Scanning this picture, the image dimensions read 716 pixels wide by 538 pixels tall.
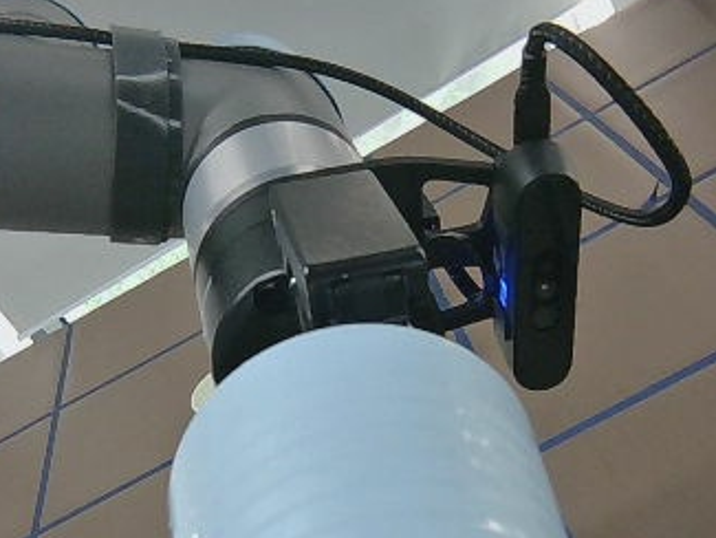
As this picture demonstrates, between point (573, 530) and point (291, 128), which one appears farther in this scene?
point (573, 530)

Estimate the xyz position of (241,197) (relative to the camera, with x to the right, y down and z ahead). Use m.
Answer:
(-0.039, -0.024, 0.347)

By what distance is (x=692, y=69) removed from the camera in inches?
45.06

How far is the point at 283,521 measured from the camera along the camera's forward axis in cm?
15.8

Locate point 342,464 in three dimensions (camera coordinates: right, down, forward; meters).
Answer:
(-0.002, 0.031, 0.162)

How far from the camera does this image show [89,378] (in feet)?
4.142

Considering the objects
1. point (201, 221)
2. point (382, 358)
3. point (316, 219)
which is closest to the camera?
point (382, 358)

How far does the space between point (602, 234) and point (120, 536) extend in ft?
1.746

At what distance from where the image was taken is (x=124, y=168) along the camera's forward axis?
39.6 cm

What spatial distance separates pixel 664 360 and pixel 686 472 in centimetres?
12.3

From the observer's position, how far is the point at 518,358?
1.200ft

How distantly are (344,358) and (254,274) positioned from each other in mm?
126

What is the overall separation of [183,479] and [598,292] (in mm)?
749

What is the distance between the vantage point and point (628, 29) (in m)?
1.318

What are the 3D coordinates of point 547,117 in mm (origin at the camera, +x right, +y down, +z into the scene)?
(69, -55, 384)

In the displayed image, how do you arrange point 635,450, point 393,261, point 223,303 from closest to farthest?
1. point 393,261
2. point 223,303
3. point 635,450

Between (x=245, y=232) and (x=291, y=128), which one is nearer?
(x=245, y=232)

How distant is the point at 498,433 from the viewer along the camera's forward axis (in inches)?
6.99

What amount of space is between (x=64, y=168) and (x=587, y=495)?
45.7 cm

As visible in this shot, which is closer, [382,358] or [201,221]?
[382,358]

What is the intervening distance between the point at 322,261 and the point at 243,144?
0.126m

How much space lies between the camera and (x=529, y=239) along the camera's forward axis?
0.340 metres

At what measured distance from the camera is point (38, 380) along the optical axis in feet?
4.380
